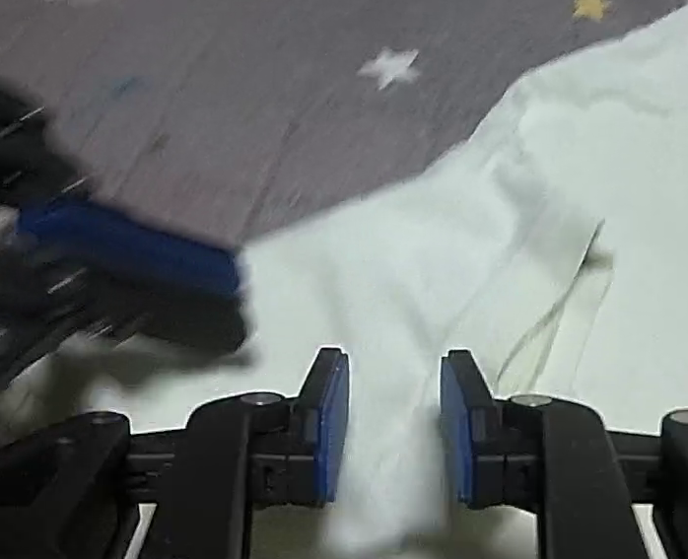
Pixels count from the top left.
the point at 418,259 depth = 8.3 inches.
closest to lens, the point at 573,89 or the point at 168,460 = The point at 168,460.
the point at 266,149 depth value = 10.7 inches.
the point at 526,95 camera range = 10.6 inches.
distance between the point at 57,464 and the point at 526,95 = 9.3 inches.
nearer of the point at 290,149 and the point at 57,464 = The point at 57,464.
